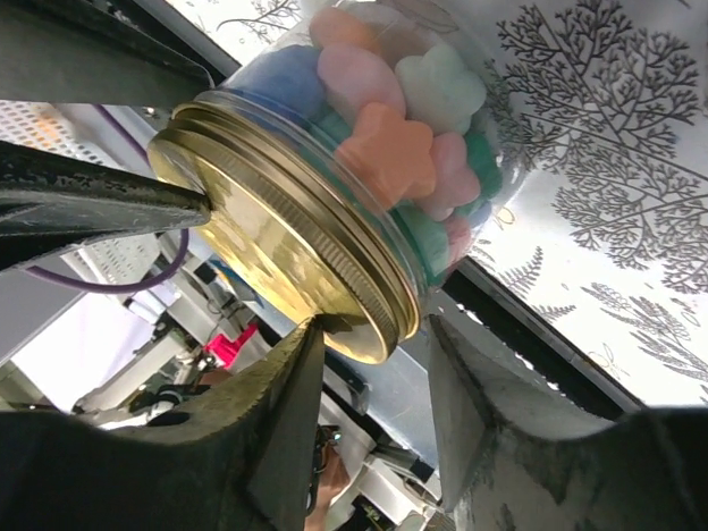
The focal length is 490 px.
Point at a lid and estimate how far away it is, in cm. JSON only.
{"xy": [287, 230], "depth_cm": 9.7}
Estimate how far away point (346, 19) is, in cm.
12.1
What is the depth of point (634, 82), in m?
0.100
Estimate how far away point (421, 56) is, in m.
0.116
